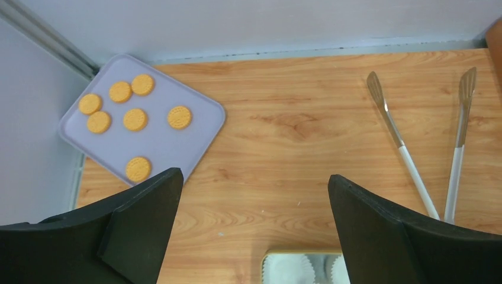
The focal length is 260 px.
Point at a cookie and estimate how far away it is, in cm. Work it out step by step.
Pixel: (135, 119)
Edge pixels: (135, 108), (135, 131)
Apparent size = 131 - 108 = 23 px
Physical size ≈ 4.9 cm
Distance = focal length × physical size / apparent size = 260 × 4.9 / 23 = 55.4 cm
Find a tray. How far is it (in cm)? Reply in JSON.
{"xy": [159, 148], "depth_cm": 50.0}
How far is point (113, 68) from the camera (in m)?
0.56
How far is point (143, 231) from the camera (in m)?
0.10
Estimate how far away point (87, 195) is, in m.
0.49
